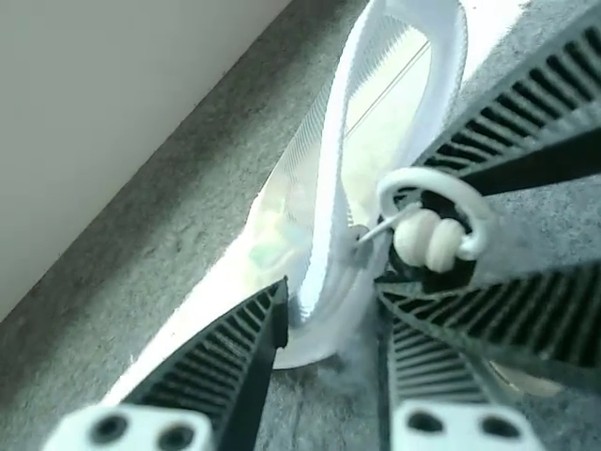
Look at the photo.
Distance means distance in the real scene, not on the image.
Q: distance between the point at 220,92 and the point at 62,76? 6.4 inches
Estimate the true distance between the point at 248,356 and the point at 251,102. 15.4 inches
Check whether the distance from the camera to the point at 248,356 exceeds 7 inches. nope
Not the pixel distance, the real one: how far is the point at 84,405 from the point at 187,95? 12.6 inches
the depth at the point at 111,353? 13.6 inches
